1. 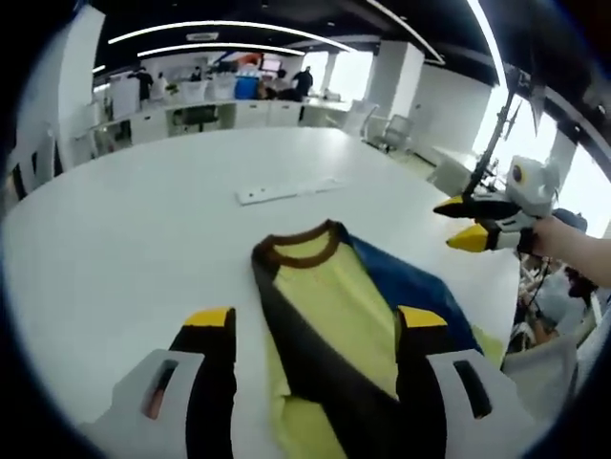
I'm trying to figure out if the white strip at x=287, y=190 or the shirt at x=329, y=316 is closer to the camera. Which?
The shirt
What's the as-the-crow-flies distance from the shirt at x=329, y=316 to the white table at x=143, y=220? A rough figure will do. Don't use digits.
Thirty-eight centimetres
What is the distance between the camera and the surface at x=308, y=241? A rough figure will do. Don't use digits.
Thirty-four centimetres
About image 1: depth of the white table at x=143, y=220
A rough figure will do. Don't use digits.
Thirty centimetres
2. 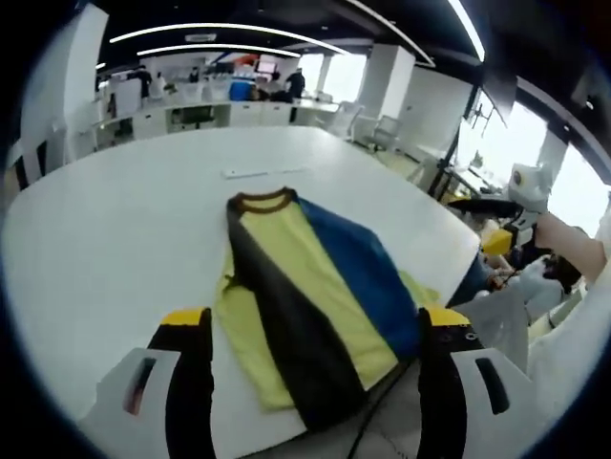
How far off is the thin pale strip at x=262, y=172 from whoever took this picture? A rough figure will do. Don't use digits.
Fifty-nine centimetres
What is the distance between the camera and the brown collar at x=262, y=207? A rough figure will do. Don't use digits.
Forty-four centimetres
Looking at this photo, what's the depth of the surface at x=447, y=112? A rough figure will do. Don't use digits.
Three hundred fifty-three centimetres
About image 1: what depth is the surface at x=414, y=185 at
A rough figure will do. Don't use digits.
Sixty-eight centimetres
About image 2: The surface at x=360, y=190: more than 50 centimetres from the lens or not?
Yes
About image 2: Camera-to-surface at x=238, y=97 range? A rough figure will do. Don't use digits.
Two hundred centimetres
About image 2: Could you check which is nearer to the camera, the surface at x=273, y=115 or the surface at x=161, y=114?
The surface at x=161, y=114
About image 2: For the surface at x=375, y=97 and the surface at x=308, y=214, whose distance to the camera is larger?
The surface at x=375, y=97
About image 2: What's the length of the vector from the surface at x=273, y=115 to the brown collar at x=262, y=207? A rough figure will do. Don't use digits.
Two hundred twenty-nine centimetres
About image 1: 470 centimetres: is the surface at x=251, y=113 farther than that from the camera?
No
